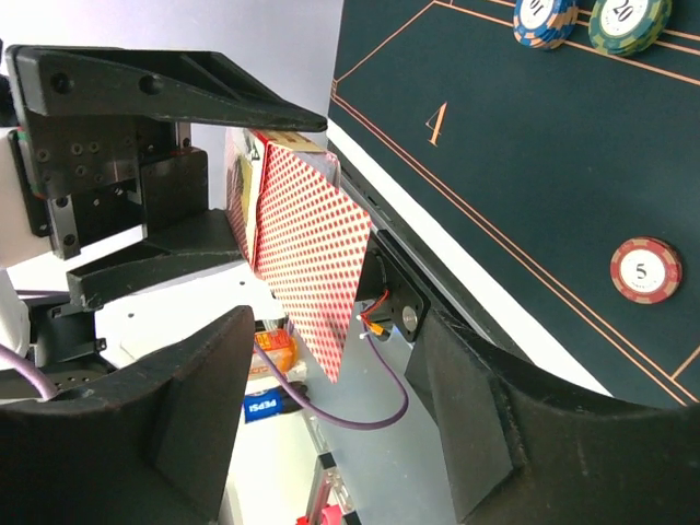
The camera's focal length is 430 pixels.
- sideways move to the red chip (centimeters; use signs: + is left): -18
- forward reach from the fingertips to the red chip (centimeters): 8
